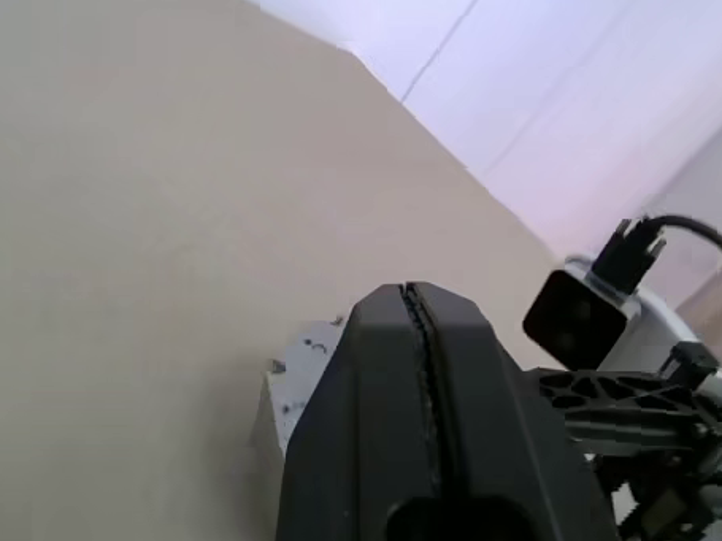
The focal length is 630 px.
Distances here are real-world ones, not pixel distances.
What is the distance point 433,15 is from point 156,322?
716 millimetres

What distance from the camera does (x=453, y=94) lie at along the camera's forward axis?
3.076 feet

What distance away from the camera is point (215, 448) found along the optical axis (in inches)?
9.00

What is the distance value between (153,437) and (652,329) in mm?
192

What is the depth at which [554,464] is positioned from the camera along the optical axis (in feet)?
0.206

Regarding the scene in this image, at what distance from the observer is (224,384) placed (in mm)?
254

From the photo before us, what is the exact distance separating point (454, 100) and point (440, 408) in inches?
36.66

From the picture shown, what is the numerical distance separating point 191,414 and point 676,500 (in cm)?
16.8

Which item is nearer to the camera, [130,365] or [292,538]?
[292,538]

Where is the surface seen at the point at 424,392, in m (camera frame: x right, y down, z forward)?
(0.007, 0.013, 0.069)

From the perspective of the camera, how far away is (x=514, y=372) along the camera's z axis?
72mm

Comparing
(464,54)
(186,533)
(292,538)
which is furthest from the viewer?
(464,54)

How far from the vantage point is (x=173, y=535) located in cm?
19.6

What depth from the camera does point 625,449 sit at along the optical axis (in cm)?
19.7

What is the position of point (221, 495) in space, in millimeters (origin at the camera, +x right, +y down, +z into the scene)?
(-48, 77, 216)

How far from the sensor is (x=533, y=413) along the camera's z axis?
0.067m

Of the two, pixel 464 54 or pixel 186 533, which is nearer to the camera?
pixel 186 533

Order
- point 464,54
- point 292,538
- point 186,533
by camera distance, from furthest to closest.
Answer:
point 464,54, point 186,533, point 292,538

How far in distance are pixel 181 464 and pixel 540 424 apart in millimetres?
177

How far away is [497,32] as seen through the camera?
2.954ft

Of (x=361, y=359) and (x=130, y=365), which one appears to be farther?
(x=130, y=365)

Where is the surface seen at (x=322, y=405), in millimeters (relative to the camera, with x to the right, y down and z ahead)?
(-4, 15, 70)

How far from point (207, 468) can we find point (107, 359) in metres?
0.054
